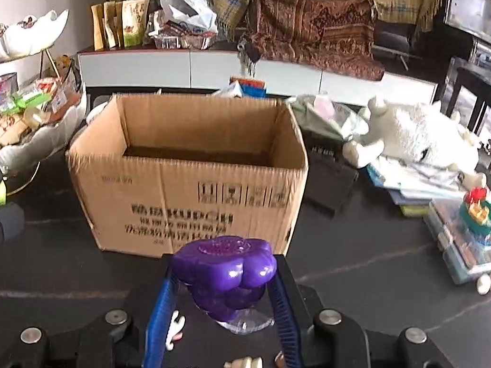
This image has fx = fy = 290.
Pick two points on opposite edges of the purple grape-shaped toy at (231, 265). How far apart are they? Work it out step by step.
True span ≈ 3.5 cm
Edges: (192, 296), (263, 240)
Span in the image = √((263 - 192)² + (296 - 240)²) = 90 px
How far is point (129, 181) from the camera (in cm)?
27.2
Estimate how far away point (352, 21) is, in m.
1.27
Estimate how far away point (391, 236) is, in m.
0.38
